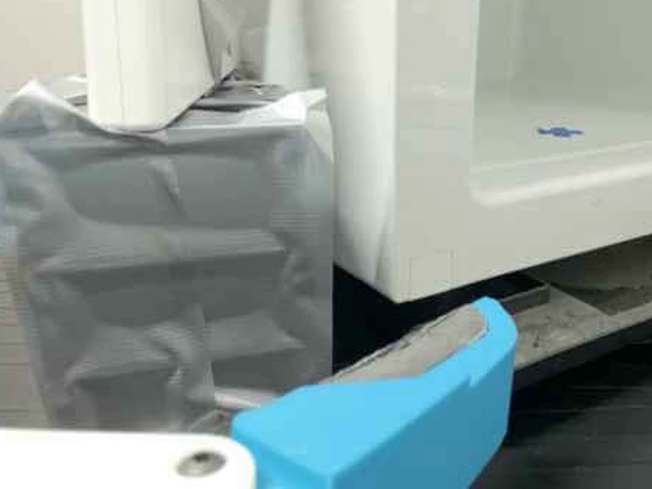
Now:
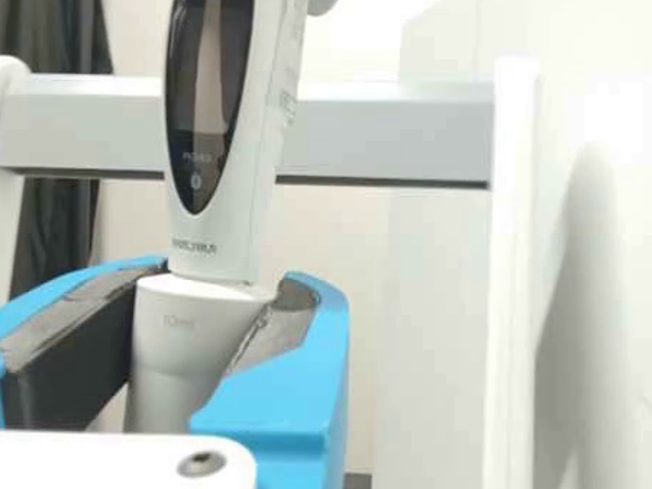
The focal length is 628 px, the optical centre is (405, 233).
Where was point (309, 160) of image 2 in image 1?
out of view
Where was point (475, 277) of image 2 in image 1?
out of view
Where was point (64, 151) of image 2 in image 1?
out of view
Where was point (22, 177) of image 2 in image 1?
out of view
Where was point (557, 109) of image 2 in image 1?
out of view
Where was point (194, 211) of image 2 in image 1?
moved
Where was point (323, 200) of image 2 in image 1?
out of view
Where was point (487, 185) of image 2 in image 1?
out of view
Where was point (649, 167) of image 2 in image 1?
out of view
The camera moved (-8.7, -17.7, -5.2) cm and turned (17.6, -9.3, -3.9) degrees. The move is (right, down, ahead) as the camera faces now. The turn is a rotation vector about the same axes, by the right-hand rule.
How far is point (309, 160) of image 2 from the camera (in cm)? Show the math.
Match in image 1: out of view, so can't triangulate
Estimated depth ≈ 30.4 cm
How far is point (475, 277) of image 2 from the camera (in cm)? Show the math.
Match in image 1: out of view, so can't triangulate
Estimated depth ≈ 40.8 cm
